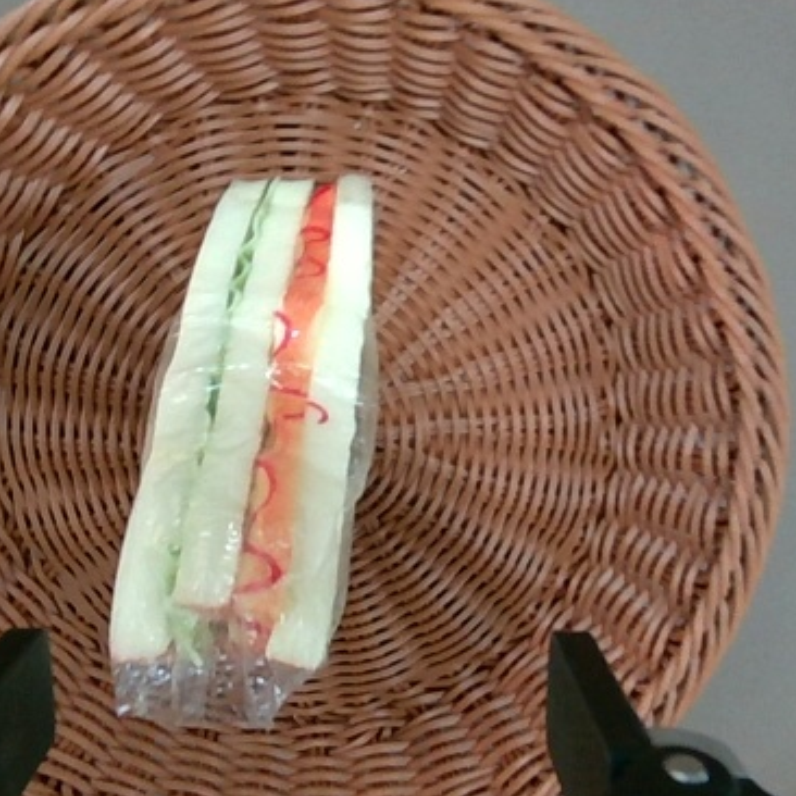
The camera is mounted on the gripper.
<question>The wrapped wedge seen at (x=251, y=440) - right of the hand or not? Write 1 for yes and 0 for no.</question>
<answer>0</answer>
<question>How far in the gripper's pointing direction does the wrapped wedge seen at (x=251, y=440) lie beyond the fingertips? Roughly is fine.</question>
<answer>Around 5cm</answer>
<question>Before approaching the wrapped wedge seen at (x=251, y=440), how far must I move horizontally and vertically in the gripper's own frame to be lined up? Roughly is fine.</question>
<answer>Left by 2cm / up by 3cm</answer>
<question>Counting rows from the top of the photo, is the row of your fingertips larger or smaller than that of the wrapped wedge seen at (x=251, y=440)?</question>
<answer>Larger</answer>
